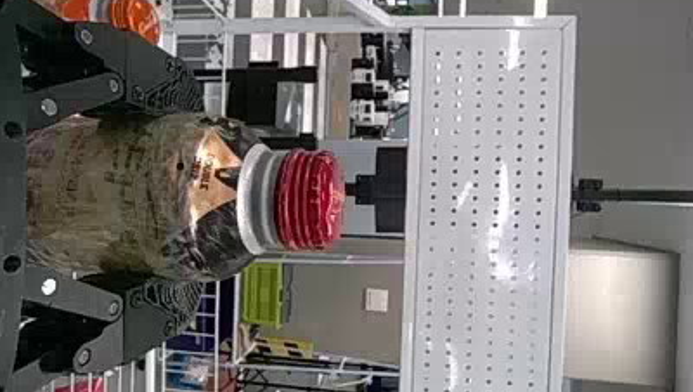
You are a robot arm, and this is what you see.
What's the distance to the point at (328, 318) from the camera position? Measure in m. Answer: The depth is 2.081 meters.
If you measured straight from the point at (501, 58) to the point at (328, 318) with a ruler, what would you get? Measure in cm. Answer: The distance is about 186.3 centimeters.
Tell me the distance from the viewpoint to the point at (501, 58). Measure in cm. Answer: I'd say 44.3 centimeters.
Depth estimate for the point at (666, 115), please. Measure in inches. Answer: 80.4 inches or so.
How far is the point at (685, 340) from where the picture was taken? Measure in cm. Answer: That's 184.5 centimeters.
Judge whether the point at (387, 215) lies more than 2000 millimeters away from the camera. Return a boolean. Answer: false
